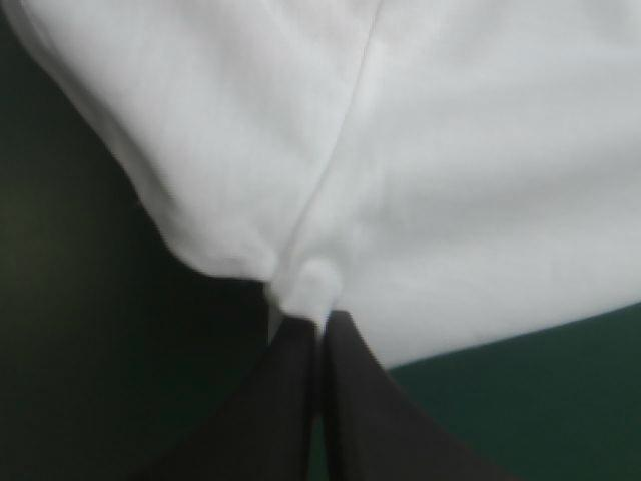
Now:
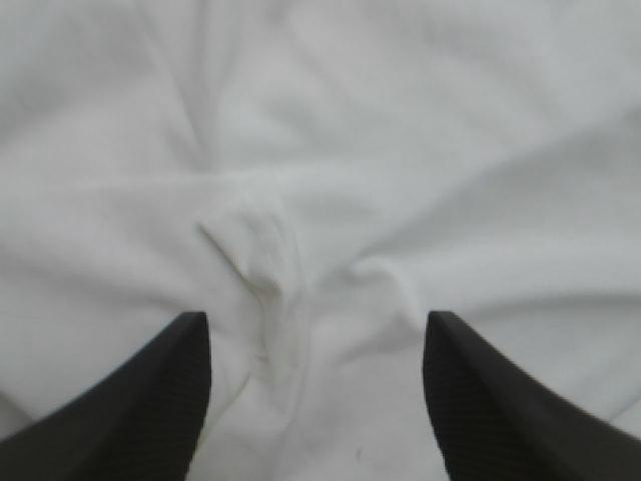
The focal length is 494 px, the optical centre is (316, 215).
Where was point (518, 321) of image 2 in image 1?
out of view
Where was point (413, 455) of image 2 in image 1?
out of view
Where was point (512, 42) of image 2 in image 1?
out of view
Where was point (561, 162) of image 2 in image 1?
out of view
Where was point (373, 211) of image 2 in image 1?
out of view
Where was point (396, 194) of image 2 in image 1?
out of view
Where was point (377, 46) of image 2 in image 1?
out of view
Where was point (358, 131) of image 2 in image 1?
out of view
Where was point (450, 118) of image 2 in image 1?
out of view
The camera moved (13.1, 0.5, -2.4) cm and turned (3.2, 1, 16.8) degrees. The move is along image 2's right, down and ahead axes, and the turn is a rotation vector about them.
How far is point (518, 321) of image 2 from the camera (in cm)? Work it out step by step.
Same point in image 1: out of view, so can't triangulate
Depth by eye ≈ 21.4 cm
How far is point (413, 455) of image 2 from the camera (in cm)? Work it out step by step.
Same point in image 1: out of view, so can't triangulate
Depth by eye ≈ 21.1 cm
